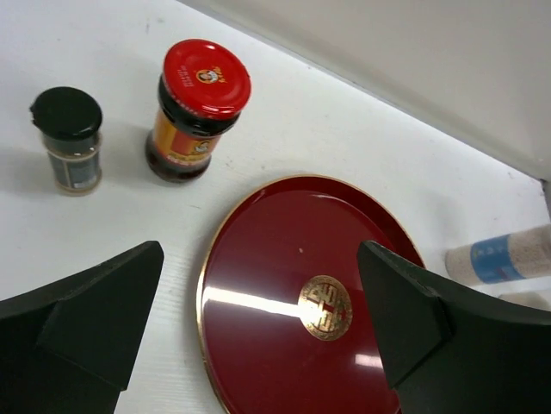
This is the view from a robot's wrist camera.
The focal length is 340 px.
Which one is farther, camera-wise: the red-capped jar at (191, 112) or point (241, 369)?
Point (241, 369).

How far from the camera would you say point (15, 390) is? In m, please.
0.07 meters.

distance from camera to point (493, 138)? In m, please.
0.64 meters.

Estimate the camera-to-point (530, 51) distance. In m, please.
0.47 meters.

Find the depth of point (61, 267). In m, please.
0.28 meters.

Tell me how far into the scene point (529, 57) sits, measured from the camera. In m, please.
0.48 meters.

